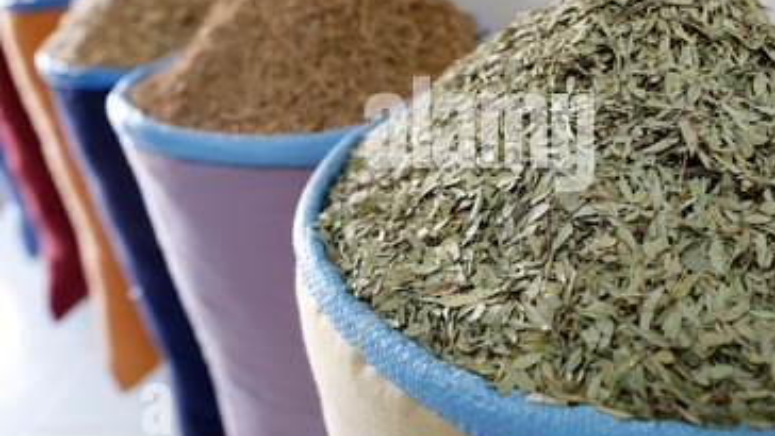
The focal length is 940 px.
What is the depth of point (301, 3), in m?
1.20
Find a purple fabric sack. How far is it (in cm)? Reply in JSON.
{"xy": [235, 262], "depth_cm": 118.1}
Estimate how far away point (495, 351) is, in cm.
75.3
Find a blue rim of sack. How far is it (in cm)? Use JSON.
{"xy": [207, 139], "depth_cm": 111.8}
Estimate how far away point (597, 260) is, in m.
0.77
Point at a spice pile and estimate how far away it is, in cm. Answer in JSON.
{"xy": [309, 39], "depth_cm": 118.7}
